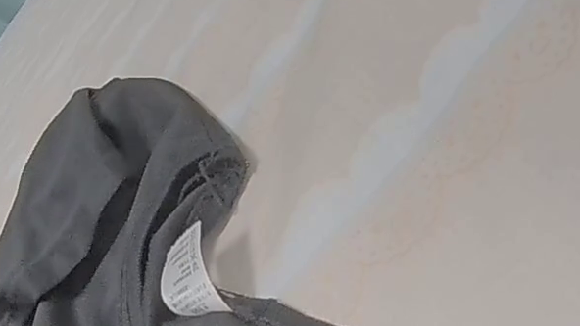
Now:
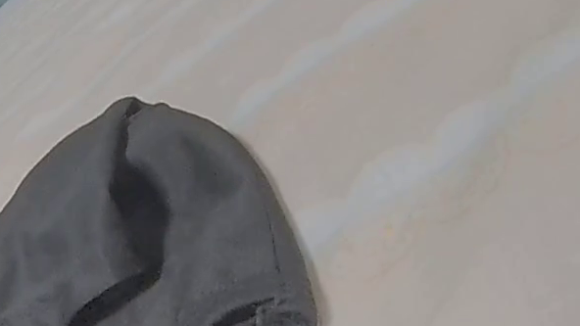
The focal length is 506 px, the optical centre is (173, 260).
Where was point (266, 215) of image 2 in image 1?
[196, 120]
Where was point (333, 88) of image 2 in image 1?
[224, 29]
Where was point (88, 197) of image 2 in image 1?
[68, 165]
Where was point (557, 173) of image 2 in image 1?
[375, 1]
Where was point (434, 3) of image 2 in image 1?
out of view
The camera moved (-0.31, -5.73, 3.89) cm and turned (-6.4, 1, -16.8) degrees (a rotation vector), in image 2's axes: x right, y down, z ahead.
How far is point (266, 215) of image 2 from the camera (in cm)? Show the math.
Same point in image 1: (196, 120)
Lens distortion: small
Without the rotation = (196, 120) rotated by (6.4, -1, 16.8) degrees = (237, 70)
Parallax in y = 70 − 215 = -145 px
Pixels from centre = 70 − 260 = -190 px
Depth = (focal length × move down − pixels from centre × move ahead) / parallax = (506 × (-5.73) − (-190) × 3.89) / (-145) = (-2899.38 − (-739.1)) / (-145) = -2160.28 / (-145) = 14.9 cm
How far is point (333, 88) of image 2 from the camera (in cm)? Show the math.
Same point in image 1: (224, 29)
Lens distortion: too large to triangulate
Estimated depth ≈ 16.6 cm
